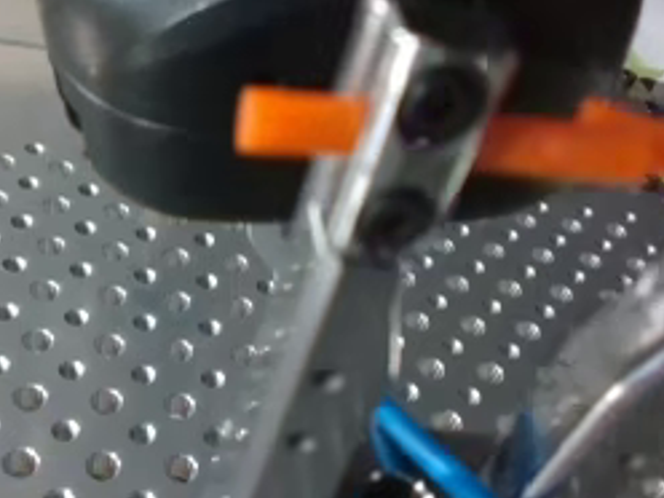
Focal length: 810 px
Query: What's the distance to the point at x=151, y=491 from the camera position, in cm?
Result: 19.9 centimetres.
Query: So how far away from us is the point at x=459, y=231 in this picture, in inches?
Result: 12.4 inches.
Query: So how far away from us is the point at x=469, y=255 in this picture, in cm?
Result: 30.6 centimetres.
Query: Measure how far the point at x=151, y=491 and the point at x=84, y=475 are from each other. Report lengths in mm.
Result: 17 millimetres.
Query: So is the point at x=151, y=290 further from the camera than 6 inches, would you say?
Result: Yes.
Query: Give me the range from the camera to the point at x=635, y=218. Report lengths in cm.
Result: 35.5 centimetres.
